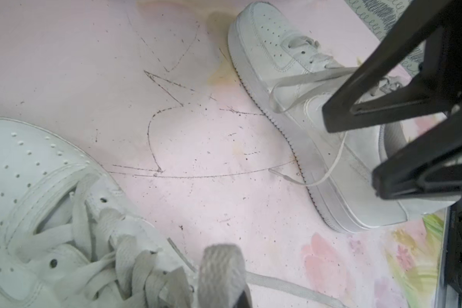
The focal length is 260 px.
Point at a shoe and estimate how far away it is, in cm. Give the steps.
Pixel: (292, 78)
Edges: (235, 20), (396, 223)
Span in the image = sqrt((396 - 235)^2 + (223 - 20)^2) = 259 px
Physical span: about 26.6 cm
Distance = focal length * physical span / span in the image = 260 * 26.6 / 259 = 26.7 cm
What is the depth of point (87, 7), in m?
0.259
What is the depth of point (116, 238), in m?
0.127
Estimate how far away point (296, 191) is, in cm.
29.8
